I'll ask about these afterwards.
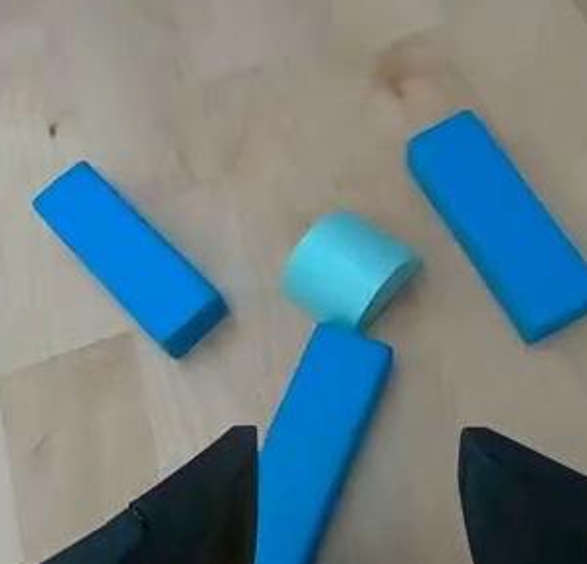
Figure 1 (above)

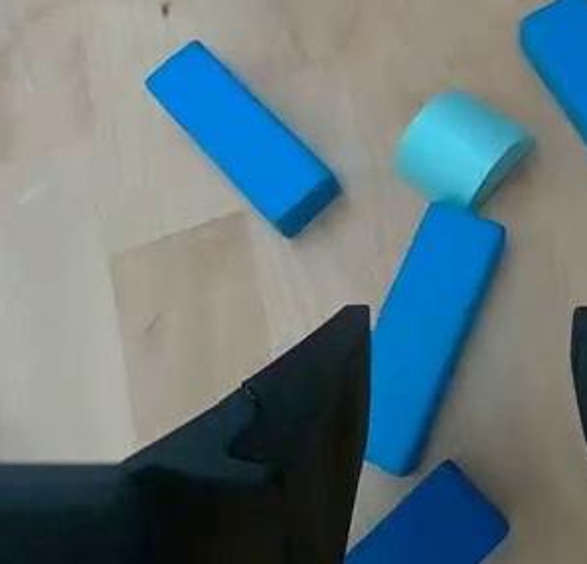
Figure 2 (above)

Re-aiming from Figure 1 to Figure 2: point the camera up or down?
down

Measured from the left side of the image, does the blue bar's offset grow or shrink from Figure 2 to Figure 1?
shrink

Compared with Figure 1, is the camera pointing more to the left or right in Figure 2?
left

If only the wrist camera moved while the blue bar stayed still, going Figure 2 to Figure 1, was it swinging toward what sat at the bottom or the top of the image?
the top

